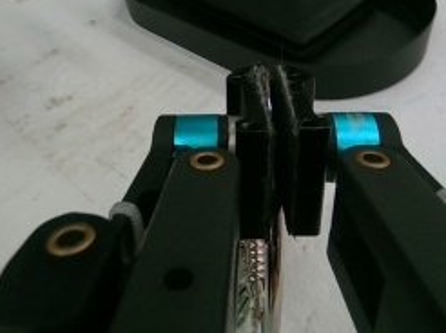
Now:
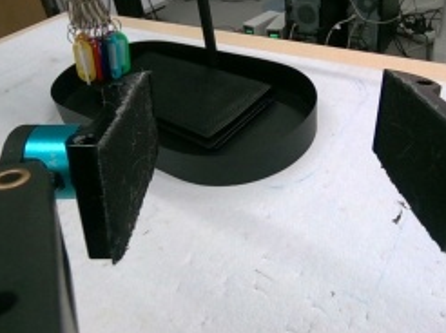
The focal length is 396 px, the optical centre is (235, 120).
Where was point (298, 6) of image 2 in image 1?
out of view
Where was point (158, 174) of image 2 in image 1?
hidden
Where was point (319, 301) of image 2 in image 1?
hidden
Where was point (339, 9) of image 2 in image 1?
out of view
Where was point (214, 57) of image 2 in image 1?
out of view
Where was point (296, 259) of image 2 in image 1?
hidden
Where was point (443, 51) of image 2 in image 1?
out of view
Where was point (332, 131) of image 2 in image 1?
out of view
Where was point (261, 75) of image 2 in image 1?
out of view
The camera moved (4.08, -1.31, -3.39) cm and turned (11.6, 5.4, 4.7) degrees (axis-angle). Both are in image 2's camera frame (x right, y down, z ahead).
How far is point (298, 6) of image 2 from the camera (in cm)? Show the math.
Match in image 1: out of view, so can't triangulate
Depth by eye ~ 162.3 cm
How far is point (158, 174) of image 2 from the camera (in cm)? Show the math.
Match in image 1: hidden, so can't triangulate
Depth by eye ~ 32.2 cm
